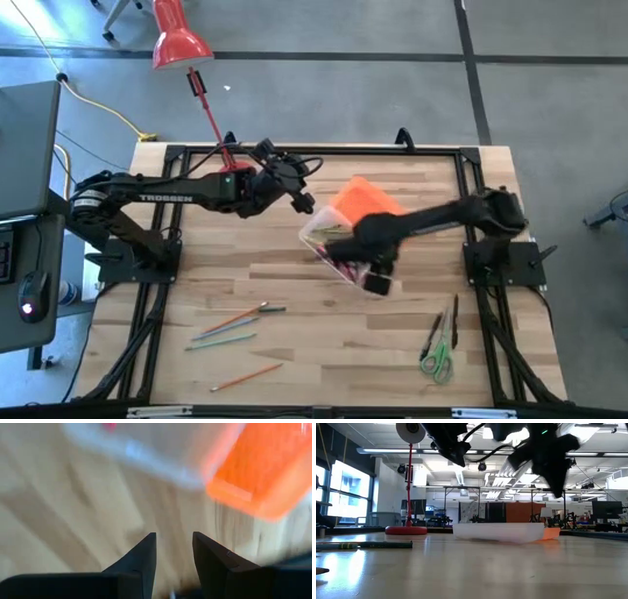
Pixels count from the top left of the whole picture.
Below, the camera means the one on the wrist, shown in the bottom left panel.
Query: Give the horizontal offset in the image from the fingertips to the lid at [268, 467]. Report lengths in cm. Tell me briefly.
Result: Should be 13.2cm right.
Query: Along the approach axis, how far is the lid at [268, 467] ahead of the jaws (cm)? Tell me briefly.
Result: 11.5cm from the fingertips.
Query: Camera frame question: should the TCP go up or down to point at the lid at [268, 467]? Tell me briefly.
Result: Up.
